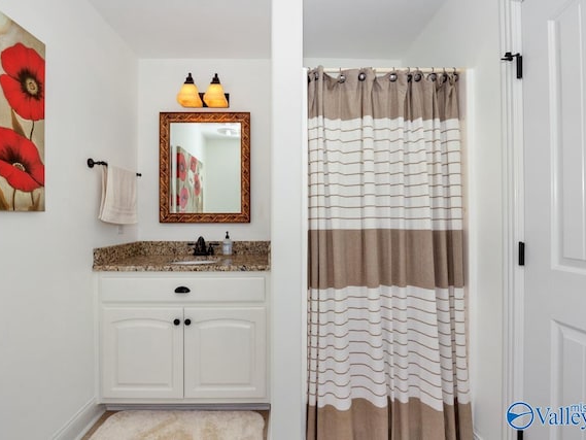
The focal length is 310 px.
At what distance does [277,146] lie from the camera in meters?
1.50

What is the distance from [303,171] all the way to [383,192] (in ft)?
1.39

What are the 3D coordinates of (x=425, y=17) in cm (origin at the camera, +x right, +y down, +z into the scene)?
(88, -134, 210)

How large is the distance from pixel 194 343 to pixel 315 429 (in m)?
0.86

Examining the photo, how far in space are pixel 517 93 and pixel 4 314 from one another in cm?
237

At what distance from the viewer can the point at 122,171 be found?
2.16 m

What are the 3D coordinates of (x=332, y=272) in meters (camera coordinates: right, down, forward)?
(0.20, 0.27, 1.61)

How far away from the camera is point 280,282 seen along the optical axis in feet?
4.96

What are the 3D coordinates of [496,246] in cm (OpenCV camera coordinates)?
(93, 12, 147)

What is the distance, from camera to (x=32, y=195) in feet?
4.59

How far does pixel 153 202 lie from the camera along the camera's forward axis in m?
2.60

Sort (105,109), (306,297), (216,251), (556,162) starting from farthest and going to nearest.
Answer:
(216,251)
(105,109)
(306,297)
(556,162)

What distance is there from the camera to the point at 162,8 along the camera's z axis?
6.40 feet

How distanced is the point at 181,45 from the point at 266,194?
4.30 feet

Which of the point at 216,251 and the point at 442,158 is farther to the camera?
the point at 216,251

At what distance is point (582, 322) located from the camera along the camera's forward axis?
1103mm

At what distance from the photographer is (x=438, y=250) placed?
1.64m

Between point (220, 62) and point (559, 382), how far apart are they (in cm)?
288

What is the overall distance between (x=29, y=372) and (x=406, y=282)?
1.85m

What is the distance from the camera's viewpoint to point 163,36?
226 cm

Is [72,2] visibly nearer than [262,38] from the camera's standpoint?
Yes

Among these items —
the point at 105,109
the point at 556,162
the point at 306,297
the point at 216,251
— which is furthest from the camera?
the point at 216,251

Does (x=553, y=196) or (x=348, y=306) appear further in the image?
(x=348, y=306)
